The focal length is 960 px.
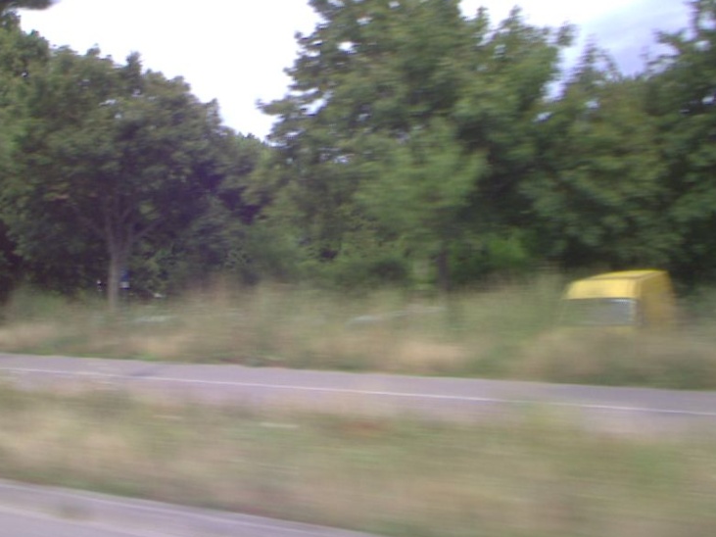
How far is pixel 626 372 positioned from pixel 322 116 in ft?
66.4

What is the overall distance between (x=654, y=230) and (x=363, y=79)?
33.0 feet

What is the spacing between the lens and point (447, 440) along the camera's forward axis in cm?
728

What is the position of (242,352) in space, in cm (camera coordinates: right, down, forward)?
(-162, 112, 1335)

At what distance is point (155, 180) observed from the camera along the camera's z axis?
3080 cm

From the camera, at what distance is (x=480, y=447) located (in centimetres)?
706

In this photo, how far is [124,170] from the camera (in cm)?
3521

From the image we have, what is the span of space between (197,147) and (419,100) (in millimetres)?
9283

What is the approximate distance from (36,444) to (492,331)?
7.27 meters

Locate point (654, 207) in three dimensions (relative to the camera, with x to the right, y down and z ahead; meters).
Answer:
(8.83, -1.79, 30.74)

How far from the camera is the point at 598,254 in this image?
27620 mm

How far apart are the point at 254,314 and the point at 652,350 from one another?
517cm

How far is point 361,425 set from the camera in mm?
7337

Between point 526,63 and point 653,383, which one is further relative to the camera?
point 526,63

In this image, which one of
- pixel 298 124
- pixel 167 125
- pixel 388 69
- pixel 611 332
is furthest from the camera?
pixel 167 125

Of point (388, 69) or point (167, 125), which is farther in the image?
point (167, 125)

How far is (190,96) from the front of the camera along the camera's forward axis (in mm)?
33458

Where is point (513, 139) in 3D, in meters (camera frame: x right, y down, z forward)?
(3.77, -3.07, 24.71)

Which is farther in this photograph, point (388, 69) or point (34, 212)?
point (34, 212)

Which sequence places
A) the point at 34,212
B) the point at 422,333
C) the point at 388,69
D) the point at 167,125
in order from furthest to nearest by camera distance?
the point at 34,212
the point at 167,125
the point at 388,69
the point at 422,333

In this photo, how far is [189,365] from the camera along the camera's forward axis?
13218 millimetres

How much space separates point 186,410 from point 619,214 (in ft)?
69.3

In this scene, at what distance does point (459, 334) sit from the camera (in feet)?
46.2
